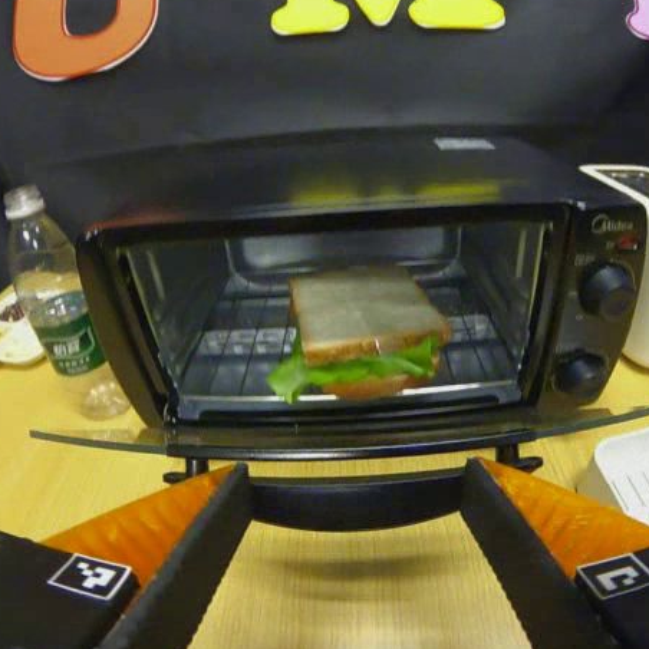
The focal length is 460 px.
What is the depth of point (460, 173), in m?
0.285
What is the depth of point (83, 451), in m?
0.290
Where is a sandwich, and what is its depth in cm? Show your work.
Pixel: (372, 339)
Opposite edges: (296, 335), (449, 329)
Size in pixels = √((449 - 296)² + (335 - 329)²) = 153 px
Real size ≈ 9.7 cm
Depth = focal length · real size / size in pixels = 460 · 9.7 / 153 = 29.2 cm
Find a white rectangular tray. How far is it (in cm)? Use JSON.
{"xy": [646, 478], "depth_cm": 23.4}
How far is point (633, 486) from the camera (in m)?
0.233
